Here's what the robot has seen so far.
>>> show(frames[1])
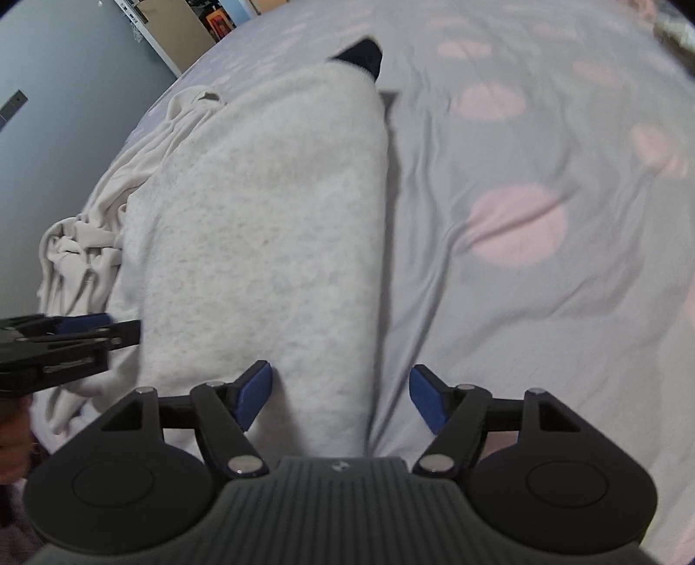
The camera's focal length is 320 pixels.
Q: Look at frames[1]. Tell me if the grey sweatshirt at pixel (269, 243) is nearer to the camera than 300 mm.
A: yes
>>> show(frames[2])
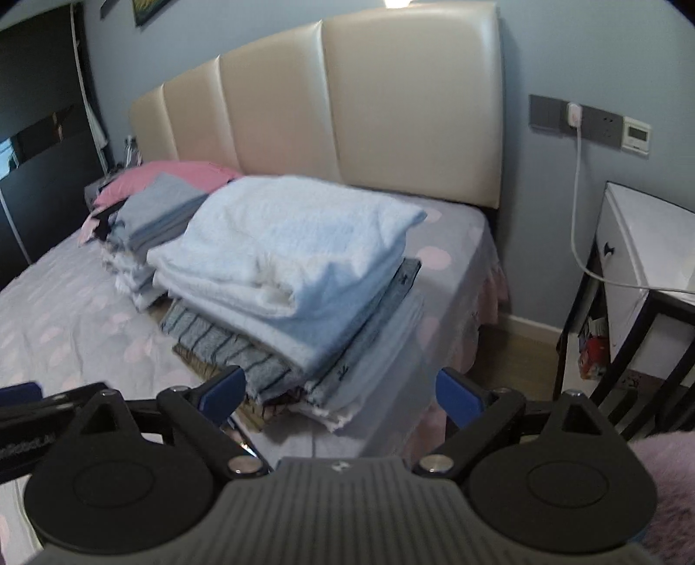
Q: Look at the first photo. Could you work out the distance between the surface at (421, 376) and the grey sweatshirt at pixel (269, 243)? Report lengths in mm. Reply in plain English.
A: The 3D distance between the surface at (421, 376) and the grey sweatshirt at pixel (269, 243) comes to 113 mm.
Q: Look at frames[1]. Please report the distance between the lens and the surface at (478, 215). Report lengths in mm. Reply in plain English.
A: From where the picture was taken, the surface at (478, 215) is about 185 mm away.
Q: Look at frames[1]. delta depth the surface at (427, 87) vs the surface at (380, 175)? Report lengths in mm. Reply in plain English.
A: The difference in camera distance, the surface at (427, 87) minus the surface at (380, 175), is 91 mm.
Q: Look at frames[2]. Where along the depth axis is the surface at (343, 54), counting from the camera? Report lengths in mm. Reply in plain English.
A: The surface at (343, 54) has a depth from the camera of 692 mm.
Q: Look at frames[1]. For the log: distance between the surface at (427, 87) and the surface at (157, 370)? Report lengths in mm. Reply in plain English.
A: The straight-line distance between the surface at (427, 87) and the surface at (157, 370) is 345 mm.
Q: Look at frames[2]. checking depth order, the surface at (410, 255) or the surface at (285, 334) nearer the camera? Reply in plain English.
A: Measured from the camera, the closer of the surface at (410, 255) and the surface at (285, 334) is the surface at (285, 334).
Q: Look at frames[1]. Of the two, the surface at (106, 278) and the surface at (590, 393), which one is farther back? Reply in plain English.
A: Seen from the camera, of the surface at (106, 278) and the surface at (590, 393) the further one is the surface at (106, 278).
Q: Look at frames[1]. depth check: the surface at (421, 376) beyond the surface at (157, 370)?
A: no
